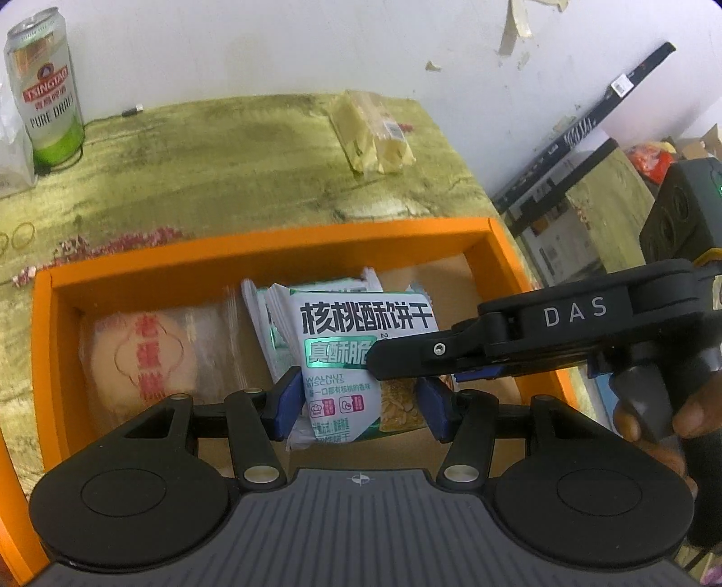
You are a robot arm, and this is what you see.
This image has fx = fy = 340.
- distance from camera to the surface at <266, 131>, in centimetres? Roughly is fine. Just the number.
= 32
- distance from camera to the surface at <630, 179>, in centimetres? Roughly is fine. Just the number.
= 52
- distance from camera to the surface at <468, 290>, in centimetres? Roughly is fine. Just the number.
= 32
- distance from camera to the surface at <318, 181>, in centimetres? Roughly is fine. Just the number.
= 32
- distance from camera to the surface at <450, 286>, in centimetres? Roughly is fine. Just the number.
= 31
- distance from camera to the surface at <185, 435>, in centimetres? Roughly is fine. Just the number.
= 7
